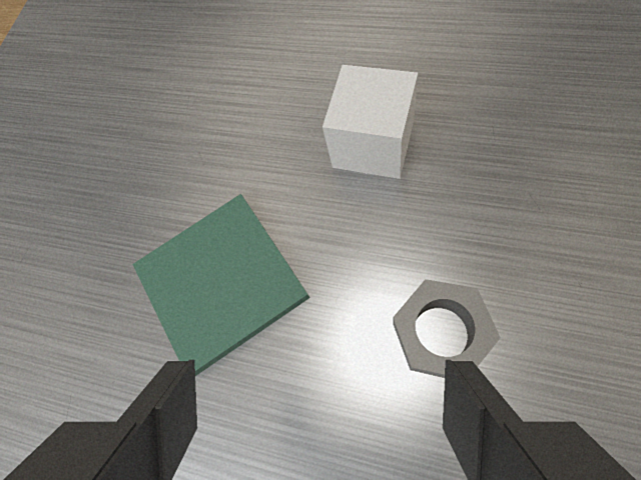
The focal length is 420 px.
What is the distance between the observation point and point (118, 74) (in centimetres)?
29.1

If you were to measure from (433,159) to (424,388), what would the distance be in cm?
11.9

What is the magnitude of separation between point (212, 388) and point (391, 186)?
137 mm

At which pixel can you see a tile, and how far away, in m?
(218, 284), 0.216 m

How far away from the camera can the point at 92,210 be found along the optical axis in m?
0.254

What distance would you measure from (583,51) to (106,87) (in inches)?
11.74

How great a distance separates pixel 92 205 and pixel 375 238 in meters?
0.170

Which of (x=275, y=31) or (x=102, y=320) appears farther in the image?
(x=275, y=31)

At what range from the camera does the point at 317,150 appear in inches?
9.61

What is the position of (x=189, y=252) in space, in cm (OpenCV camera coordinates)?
(-6.9, 0.7, 22.5)

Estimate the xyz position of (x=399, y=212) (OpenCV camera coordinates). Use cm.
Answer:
(4.1, -1.4, 22.3)

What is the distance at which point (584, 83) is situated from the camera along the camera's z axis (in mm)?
233

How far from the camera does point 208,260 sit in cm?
22.1

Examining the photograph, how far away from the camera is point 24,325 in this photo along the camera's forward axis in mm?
233

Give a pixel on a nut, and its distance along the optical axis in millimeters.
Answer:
(456, 304), 186 millimeters

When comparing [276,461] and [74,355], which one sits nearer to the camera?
[276,461]

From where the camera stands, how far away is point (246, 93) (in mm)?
267

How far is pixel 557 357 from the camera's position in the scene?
7.36 inches

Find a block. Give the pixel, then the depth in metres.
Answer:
(371,120), 0.201 metres

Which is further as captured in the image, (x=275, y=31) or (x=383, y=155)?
(x=275, y=31)
